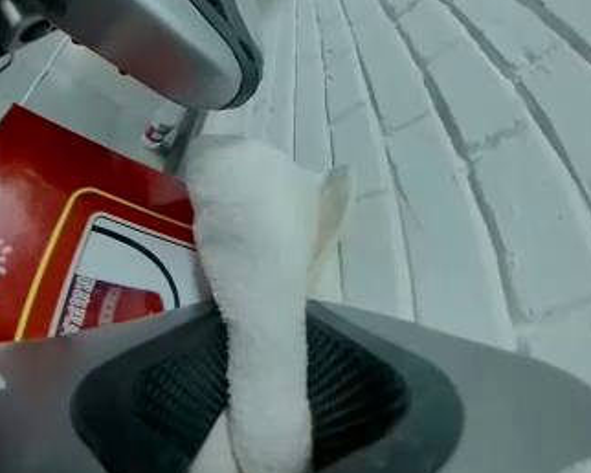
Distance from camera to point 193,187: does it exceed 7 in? No
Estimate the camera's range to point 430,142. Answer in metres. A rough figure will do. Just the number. 0.22
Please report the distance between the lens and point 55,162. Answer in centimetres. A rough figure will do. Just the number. 9
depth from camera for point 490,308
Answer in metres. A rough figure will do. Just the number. 0.16
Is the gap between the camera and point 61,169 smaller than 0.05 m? No
